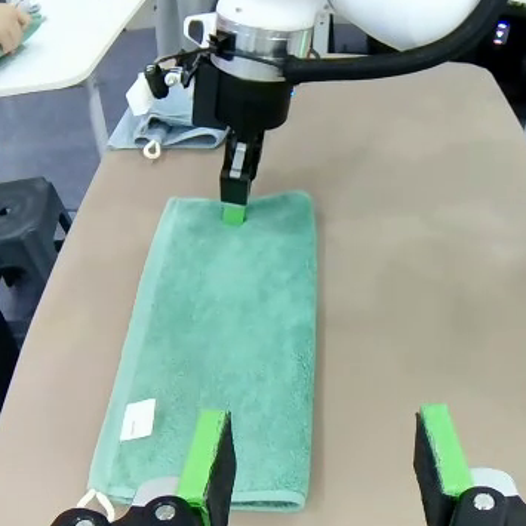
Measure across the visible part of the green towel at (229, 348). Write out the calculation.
Real size ~ 17.4 cm
Endpoints: (124, 343), (312, 353)
Size in the image = sqrt((312 - 124)**2 + (353 - 343)**2) = 188 px
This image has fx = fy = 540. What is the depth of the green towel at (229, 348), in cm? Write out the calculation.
Distance = focal length * real size / size in the image = 540 * 17.4 / 188 = 50.0 cm
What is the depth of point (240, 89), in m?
0.45
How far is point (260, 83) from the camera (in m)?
0.44
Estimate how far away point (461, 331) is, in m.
0.51
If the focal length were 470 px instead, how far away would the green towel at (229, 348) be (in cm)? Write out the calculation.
Distance = focal length * real size / size in the image = 470 * 17.4 / 188 = 43.5 cm
